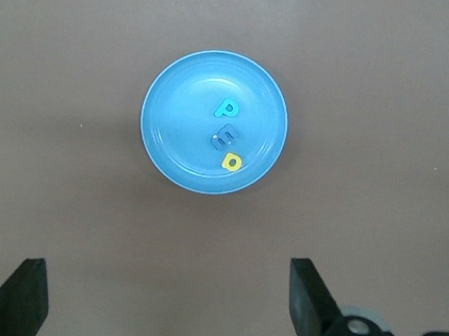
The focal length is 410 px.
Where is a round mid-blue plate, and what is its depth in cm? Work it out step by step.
Pixel: (215, 110)
Opposite edges: (163, 71), (265, 173)
Apparent size = √((265 − 163)² + (173 − 71)²) = 144 px
Physical size ≈ 19.7 cm
Depth = focal length × physical size / apparent size = 410 × 19.7 / 144 = 56.1 cm
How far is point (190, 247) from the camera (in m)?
0.609
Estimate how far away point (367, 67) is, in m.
0.569
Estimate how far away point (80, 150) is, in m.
0.589
